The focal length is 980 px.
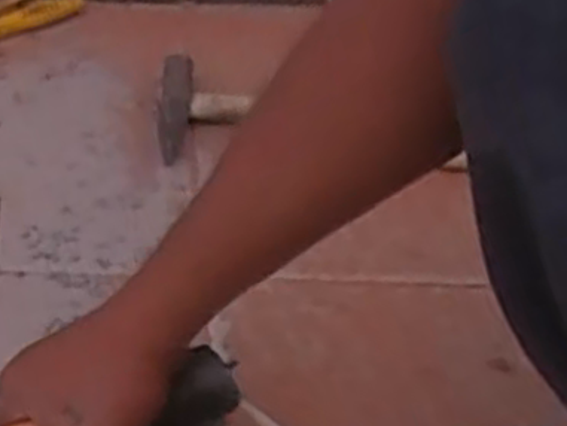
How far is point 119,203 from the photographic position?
29.05 inches

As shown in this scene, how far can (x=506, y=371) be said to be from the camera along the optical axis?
0.706 metres

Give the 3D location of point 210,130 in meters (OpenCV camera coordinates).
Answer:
(-0.058, -0.064, 0.781)

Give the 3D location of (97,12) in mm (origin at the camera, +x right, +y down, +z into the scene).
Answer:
(-164, -177, 868)

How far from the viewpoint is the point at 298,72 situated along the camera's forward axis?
0.452 m

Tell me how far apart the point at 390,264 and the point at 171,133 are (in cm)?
19.2

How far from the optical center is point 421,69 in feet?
1.475

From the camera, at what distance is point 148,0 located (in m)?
0.897

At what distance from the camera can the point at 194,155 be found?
0.774 meters

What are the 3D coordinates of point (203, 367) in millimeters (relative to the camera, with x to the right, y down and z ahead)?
(-44, 85, 546)

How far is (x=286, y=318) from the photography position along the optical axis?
27.15 inches

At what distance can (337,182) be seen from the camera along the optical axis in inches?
18.48

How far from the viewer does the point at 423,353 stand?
705 mm
